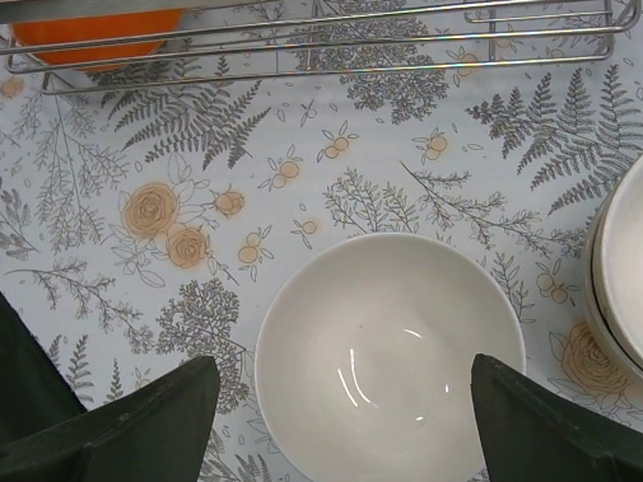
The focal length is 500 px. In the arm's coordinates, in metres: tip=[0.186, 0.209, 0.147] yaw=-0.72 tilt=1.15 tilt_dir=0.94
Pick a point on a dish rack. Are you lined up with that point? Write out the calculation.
Dish rack: at (357, 37)
Where the gripper would land if lowered vertically: (393, 402)
Error right in the image ≈ -0.020 m
Error up in the image ≈ 0.239 m
Image right, in the arm's axes = (cos(yaw), sin(yaw)) = (cos(-0.72), sin(-0.72)) = (0.752, -0.659)
Image up, in the arm's axes = (-sin(yaw), cos(yaw)) = (0.659, 0.752)
Move = error right × image right + error up × image up = -0.020 × (0.752, -0.659) + 0.239 × (0.659, 0.752) = (0.142, 0.193) m
Goal = tip + move = (0.186, 0.209) + (0.142, 0.193) = (0.328, 0.402) m
Distance to move = √(0.142² + 0.193²) = 0.240 m
Lined up (within 0.02 m)? 0.240 ≥ 0.02, so no
